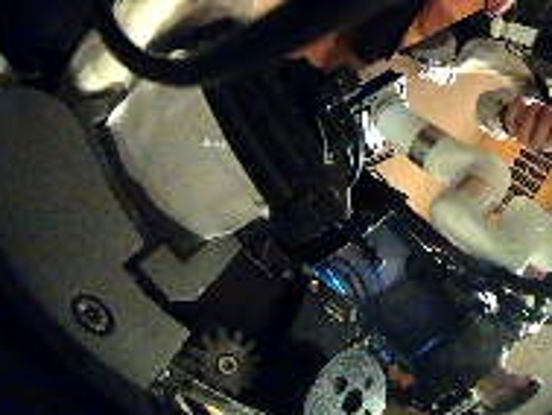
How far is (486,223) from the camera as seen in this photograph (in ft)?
0.888

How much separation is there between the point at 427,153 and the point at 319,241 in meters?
0.312

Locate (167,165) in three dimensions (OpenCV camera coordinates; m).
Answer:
(-0.156, -0.045, 0.324)

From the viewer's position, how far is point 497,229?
258 mm

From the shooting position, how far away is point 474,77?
1.571 m

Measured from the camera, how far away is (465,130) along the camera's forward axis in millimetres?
2401

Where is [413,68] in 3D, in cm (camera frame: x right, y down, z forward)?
(100.9, -92.7, 119.4)

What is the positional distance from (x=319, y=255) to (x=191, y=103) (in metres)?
0.396

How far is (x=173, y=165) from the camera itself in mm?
328

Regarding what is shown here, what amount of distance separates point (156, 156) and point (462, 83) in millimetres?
2694

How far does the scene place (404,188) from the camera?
8.634 feet

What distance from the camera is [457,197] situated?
0.313 meters

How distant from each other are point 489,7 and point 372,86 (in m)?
0.415

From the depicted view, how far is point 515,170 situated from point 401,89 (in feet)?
16.733

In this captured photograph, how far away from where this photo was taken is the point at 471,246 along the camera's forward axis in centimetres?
29.4

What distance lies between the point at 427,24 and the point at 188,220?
2.055 feet

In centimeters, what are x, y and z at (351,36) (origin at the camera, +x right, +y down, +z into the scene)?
(10.0, -22.9, 23.1)

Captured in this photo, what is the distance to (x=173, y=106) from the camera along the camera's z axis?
0.255 metres
